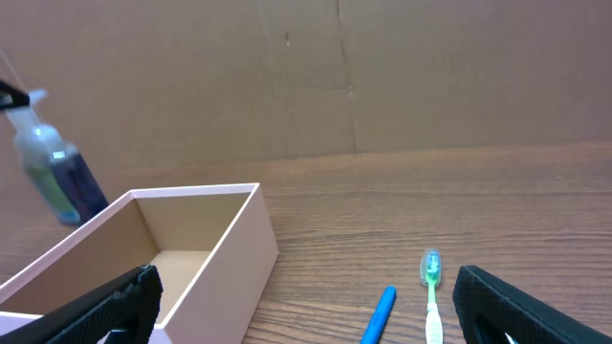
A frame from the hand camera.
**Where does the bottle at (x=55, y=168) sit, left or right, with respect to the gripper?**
left

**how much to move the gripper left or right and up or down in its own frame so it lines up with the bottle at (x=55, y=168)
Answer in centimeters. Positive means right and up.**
-29.2, -7.6

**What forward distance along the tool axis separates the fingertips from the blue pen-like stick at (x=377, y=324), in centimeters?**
11.8

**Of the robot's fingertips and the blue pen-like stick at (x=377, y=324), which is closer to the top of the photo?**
the robot's fingertips

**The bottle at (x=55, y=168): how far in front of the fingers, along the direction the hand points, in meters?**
0.255

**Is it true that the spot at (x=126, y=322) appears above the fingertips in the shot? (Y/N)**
N

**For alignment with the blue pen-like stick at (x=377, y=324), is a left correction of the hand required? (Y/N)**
N

